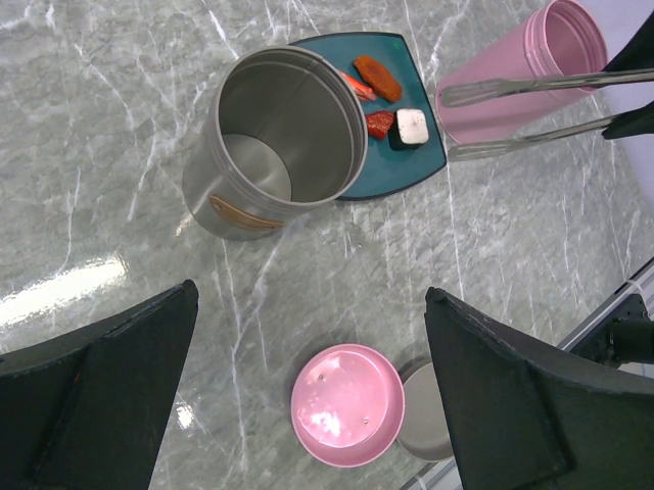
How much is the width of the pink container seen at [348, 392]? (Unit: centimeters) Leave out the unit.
11.1
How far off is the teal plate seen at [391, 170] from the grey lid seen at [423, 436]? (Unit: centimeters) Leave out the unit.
29.8
